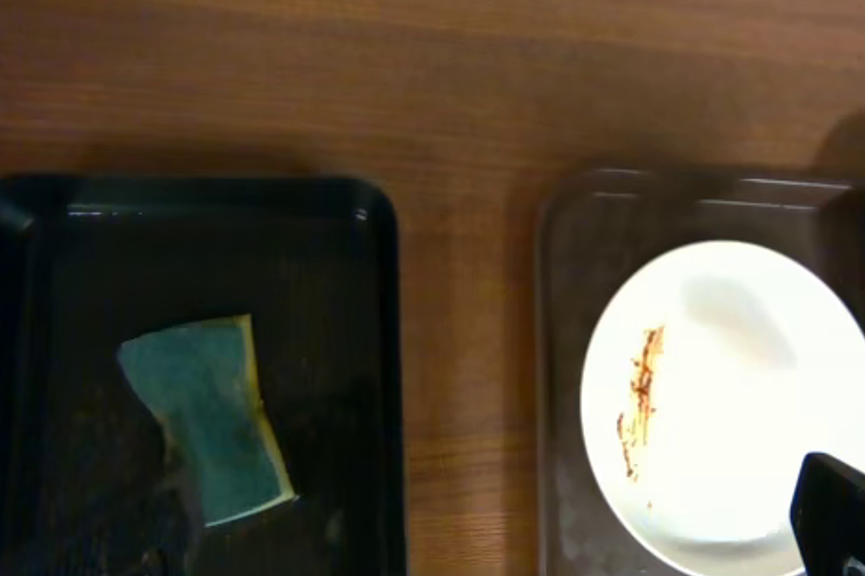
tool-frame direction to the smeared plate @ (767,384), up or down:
Down.
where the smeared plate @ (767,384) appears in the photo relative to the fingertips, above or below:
Above.
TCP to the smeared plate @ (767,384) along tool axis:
228 mm.
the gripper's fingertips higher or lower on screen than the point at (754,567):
Higher.
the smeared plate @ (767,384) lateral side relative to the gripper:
Right.
